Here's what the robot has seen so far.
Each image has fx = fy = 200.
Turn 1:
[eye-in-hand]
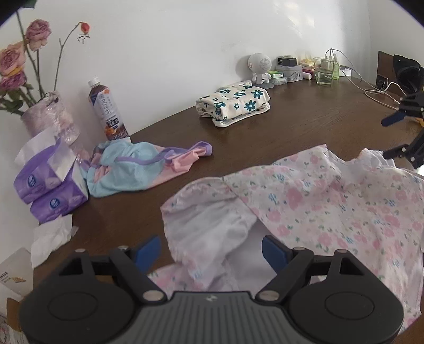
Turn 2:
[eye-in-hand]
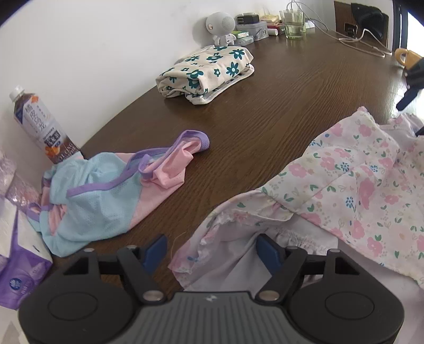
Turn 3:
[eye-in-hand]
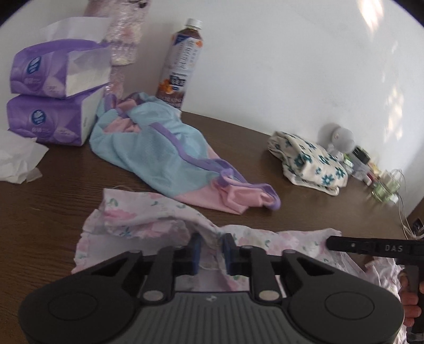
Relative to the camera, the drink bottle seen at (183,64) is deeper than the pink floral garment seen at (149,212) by 17 cm.
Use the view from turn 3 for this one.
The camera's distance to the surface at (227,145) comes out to 37 cm.
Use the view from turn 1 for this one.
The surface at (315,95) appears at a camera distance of 53 cm.
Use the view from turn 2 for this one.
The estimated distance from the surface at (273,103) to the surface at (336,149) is 15 cm.
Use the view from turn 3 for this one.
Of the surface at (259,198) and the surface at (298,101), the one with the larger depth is the surface at (298,101).
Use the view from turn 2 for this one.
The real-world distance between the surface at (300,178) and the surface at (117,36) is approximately 47 cm.
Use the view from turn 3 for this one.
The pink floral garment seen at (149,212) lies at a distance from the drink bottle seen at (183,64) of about 31 cm.
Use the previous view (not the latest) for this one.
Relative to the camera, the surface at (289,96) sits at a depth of 28 cm.
